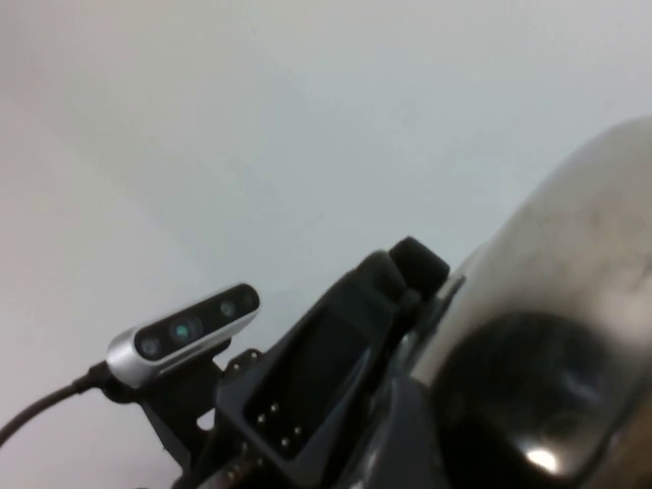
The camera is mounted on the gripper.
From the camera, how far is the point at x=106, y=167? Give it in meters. about 0.907m
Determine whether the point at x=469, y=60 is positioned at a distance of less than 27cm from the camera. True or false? false
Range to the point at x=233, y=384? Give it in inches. about 7.5in
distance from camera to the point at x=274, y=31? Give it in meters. about 0.656m
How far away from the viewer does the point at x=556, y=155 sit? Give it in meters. about 0.535m
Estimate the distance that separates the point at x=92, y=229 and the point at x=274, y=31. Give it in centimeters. about 45.6cm
